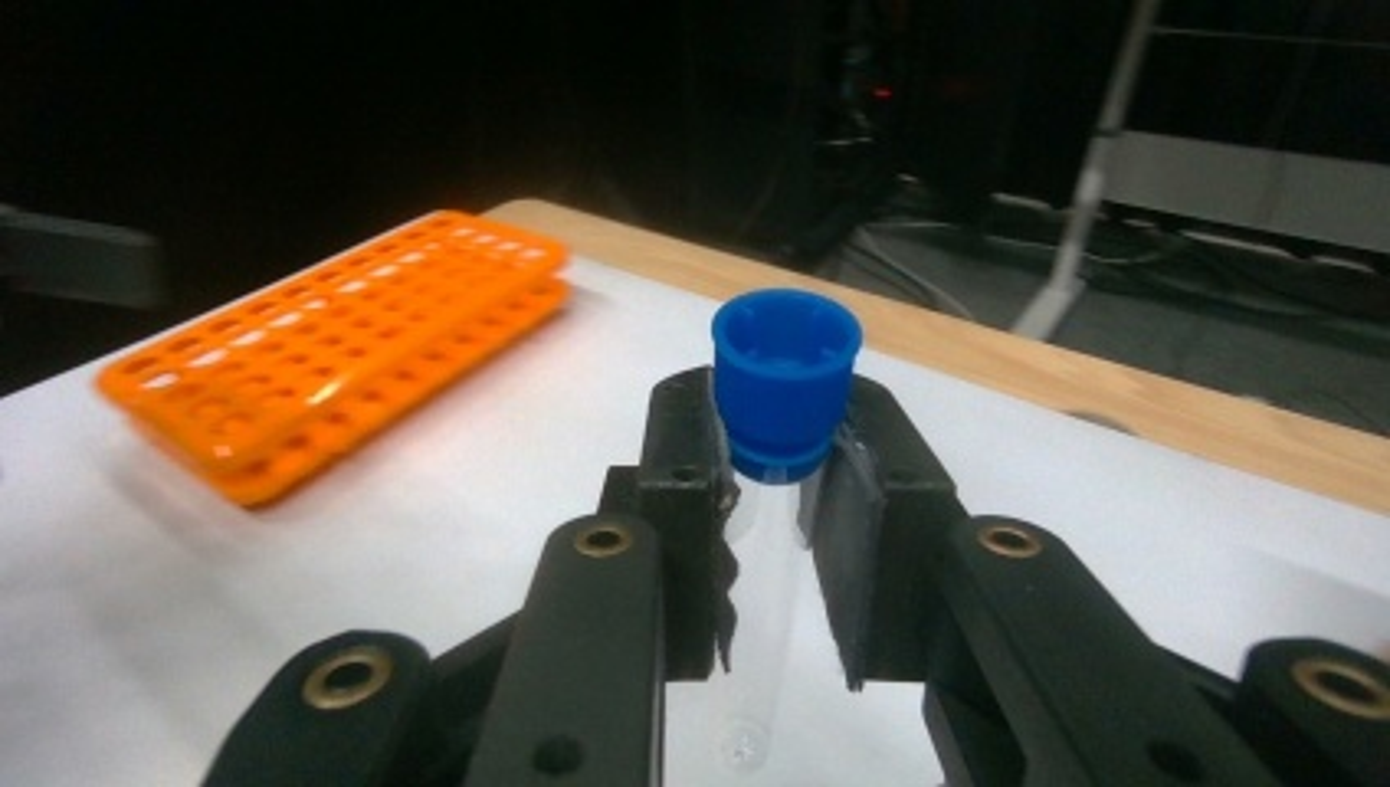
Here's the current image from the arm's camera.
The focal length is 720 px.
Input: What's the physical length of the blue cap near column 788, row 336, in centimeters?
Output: 2.2 centimeters
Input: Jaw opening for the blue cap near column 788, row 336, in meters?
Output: 0.015 meters
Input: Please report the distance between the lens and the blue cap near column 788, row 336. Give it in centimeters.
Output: 8.4 centimeters
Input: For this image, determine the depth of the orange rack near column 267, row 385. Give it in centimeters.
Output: 35.4 centimeters
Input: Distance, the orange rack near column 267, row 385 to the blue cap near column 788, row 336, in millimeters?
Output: 351 millimeters
